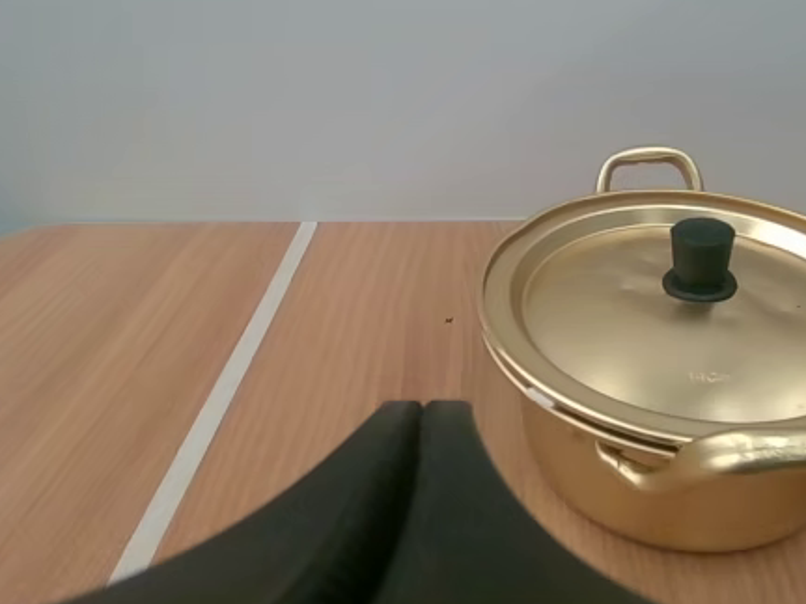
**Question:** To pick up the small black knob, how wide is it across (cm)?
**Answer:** About 2.1 cm.

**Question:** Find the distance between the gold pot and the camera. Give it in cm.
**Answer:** 22.4 cm, roughly.

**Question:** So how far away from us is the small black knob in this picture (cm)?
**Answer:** 26.4 cm, roughly.

